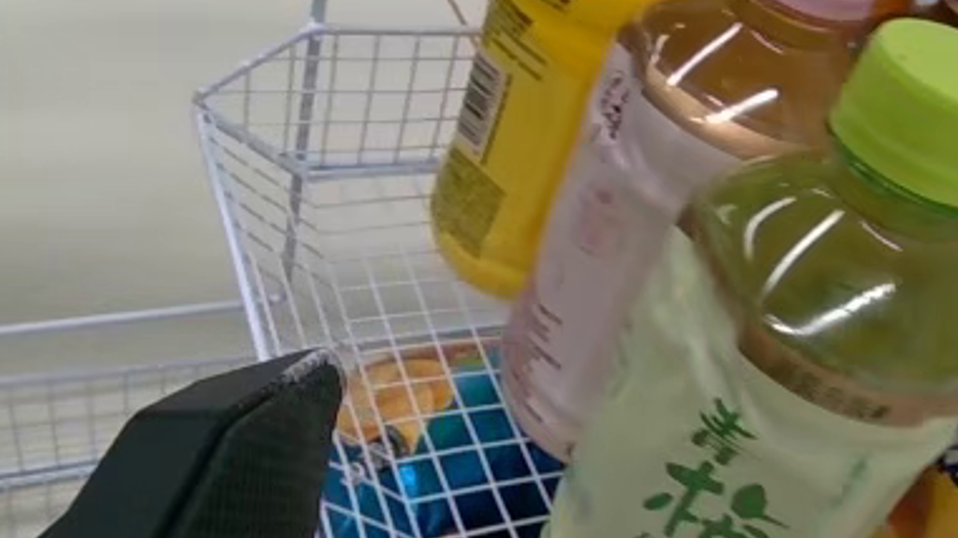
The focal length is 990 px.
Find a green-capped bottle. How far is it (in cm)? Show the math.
Pixel: (765, 436)
Edge pixels: (661, 257), (923, 467)
Span in pixels = sqrt((923 - 661)^2 + (467 - 257)^2) = 336 px
True span: about 5.7 cm
Depth = focal length * true span / span in pixels = 990 * 5.7 / 336 = 16.8 cm
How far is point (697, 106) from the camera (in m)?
0.202
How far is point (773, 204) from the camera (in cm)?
16.2
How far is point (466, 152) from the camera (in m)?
0.301
